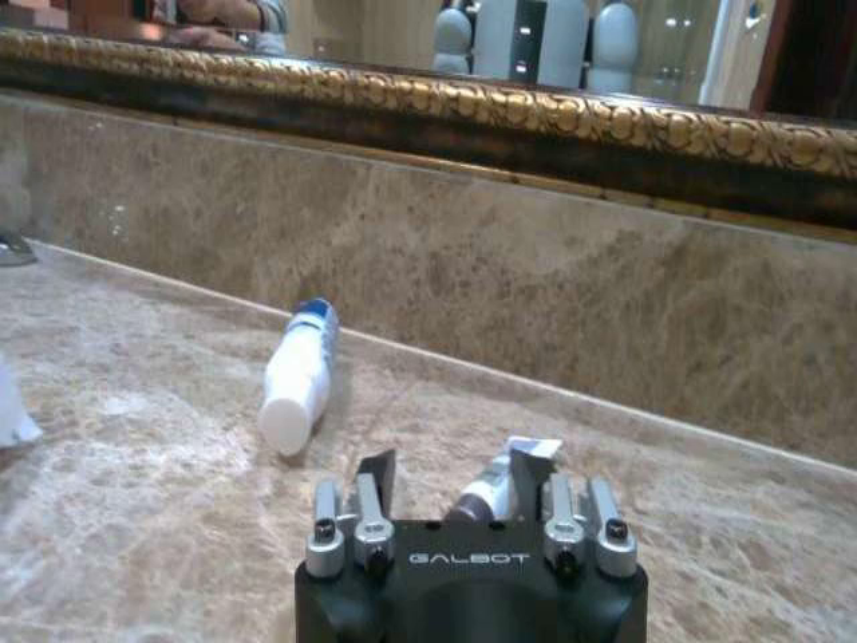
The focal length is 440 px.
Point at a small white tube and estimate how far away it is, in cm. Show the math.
Position in the image: (299, 371)
Opposite edges: (265, 371), (330, 381)
Size in the image = sqrt((330 - 265)**2 + (381 - 371)**2) = 66 px
Real size ~ 3.7 cm
Depth = focal length * real size / size in the image = 440 * 3.7 / 66 = 24.7 cm
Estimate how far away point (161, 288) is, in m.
0.444
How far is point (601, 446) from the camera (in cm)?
30.4
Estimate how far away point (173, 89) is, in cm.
42.6
